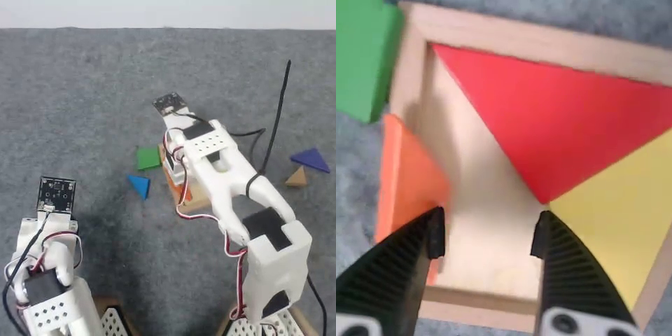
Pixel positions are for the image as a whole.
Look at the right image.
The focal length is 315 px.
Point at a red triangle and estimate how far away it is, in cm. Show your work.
Location: (558, 120)
Opposite edges: (536, 196), (561, 66)
Span in pixels = √((561 - 536)² + (196 - 66)²) = 132 px
True span ≈ 4.8 cm
Depth = focal length · true span / span in pixels = 315 · 4.8 / 132 = 11.5 cm
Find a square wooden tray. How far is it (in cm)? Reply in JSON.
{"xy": [517, 42], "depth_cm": 10.4}
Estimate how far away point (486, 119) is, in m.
0.114
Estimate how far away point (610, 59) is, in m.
0.104
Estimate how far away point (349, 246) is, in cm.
13.9
